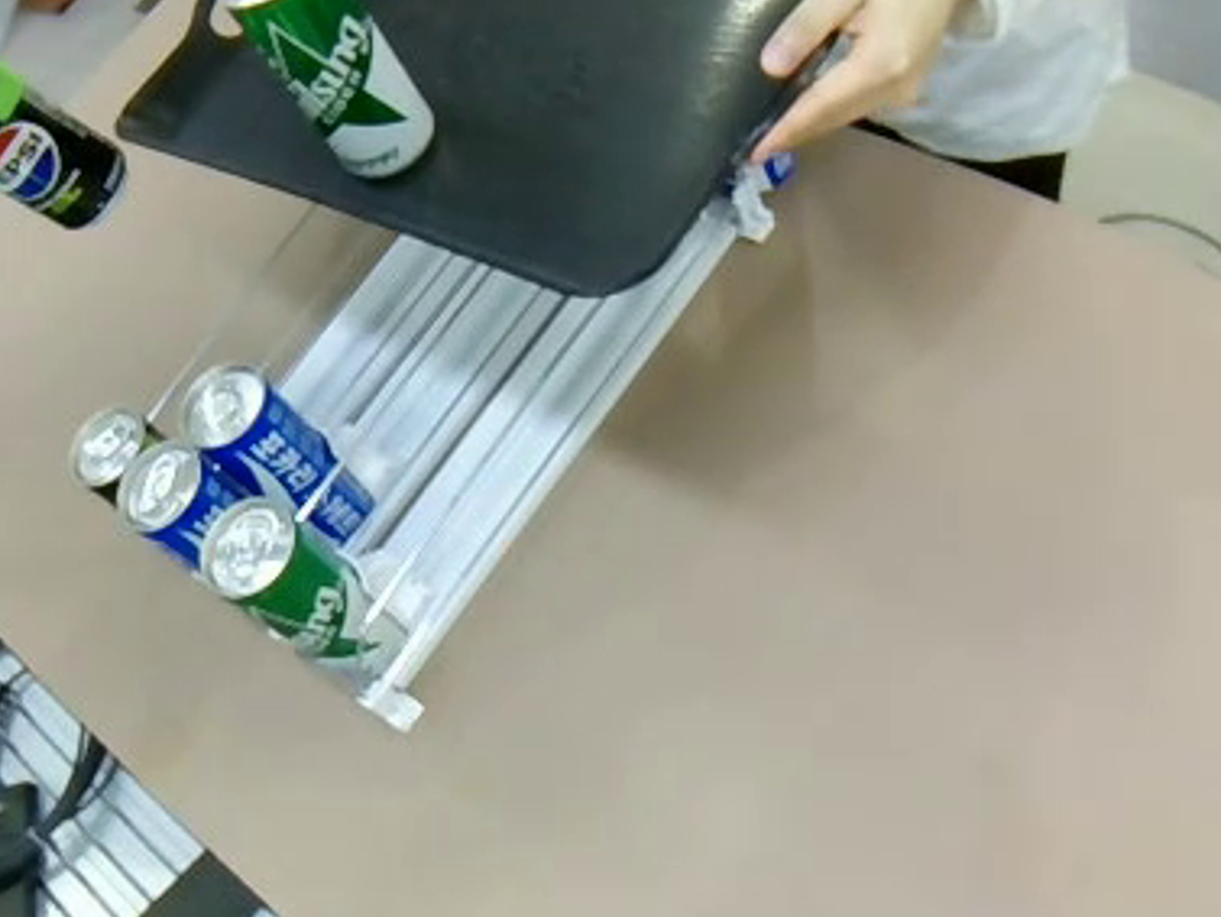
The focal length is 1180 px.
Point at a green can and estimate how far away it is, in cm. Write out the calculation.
Location: (267, 562)
Edges: (268, 625), (333, 549)
Apparent size = sqrt((333 - 268)**2 + (625 - 549)**2) = 100 px
True size ~ 4.9 cm
Depth = focal length * true size / apparent size = 1180 * 4.9 / 100 = 57.8 cm
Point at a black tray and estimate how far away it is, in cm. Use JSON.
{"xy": [574, 11], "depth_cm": 57.1}
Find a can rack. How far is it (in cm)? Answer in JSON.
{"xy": [455, 380], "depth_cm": 71.6}
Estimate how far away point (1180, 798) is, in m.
0.479
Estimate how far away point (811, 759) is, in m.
0.559
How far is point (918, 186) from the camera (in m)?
0.648
